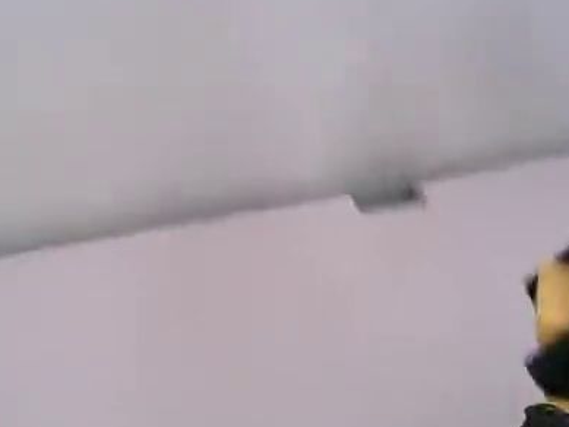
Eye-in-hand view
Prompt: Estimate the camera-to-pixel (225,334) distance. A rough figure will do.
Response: 432mm or so.

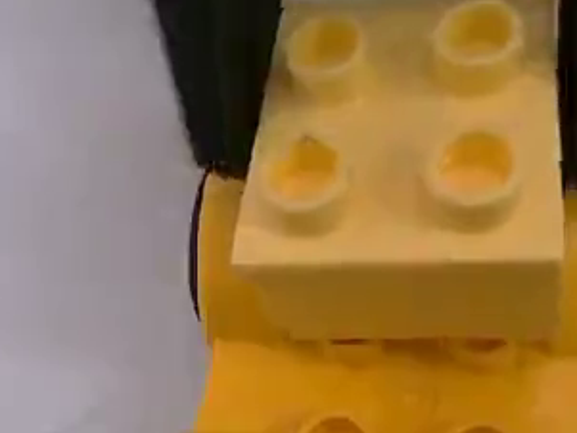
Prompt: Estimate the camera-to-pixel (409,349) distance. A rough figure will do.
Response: 89mm or so.

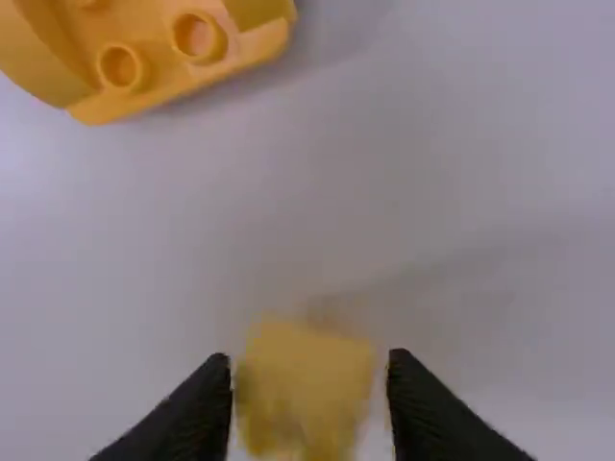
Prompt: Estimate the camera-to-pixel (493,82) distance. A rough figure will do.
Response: 92mm or so.

